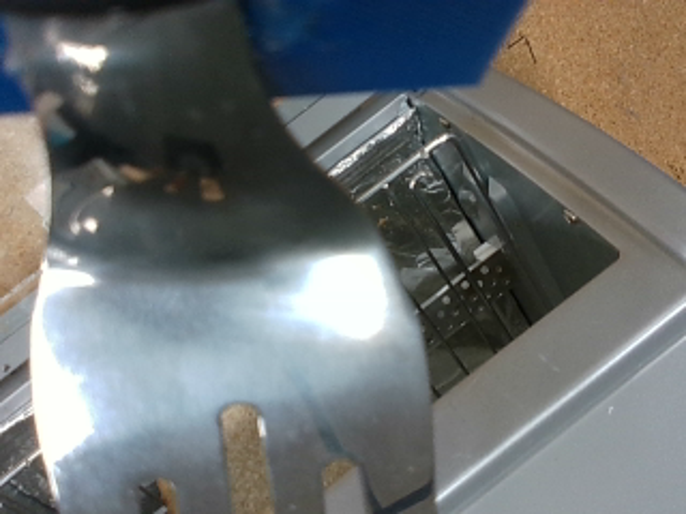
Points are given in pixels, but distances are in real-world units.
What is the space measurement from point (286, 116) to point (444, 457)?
0.577 feet

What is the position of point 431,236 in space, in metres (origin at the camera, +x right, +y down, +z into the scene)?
(0.044, -0.010, 0.363)

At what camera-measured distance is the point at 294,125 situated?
1.002 ft

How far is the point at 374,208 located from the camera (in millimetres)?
342

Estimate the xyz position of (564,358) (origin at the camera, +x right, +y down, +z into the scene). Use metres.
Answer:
(0.062, 0.031, 0.192)

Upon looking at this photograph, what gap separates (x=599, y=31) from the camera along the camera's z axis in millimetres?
422

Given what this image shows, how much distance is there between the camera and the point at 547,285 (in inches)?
12.12

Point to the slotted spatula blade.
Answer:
(204, 300)

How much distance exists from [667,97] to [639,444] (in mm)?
333

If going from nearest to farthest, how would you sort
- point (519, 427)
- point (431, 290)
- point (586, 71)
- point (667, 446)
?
point (519, 427), point (667, 446), point (431, 290), point (586, 71)

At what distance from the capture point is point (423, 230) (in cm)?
36.0

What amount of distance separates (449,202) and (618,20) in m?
0.18

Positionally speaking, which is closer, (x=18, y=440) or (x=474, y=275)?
(x=18, y=440)

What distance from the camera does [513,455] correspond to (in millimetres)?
189

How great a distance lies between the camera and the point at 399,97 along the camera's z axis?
0.30m

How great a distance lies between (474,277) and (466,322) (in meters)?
0.03

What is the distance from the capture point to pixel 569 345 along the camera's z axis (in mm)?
194

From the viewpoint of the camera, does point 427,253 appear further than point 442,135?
Yes
